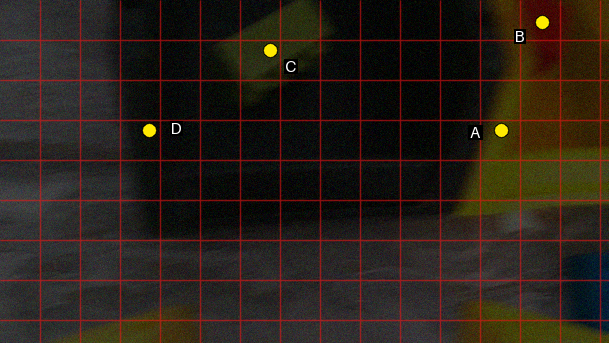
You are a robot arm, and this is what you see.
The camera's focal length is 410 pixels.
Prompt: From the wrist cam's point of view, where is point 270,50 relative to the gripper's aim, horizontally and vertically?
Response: 23 mm left / 45 mm up

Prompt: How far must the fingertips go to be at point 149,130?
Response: Approx. 72 mm

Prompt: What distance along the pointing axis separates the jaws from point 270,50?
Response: Approx. 103 mm

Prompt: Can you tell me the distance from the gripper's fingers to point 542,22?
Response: Approx. 197 mm

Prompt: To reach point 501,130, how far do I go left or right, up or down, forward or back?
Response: 64 mm right / 22 mm up / 71 mm forward

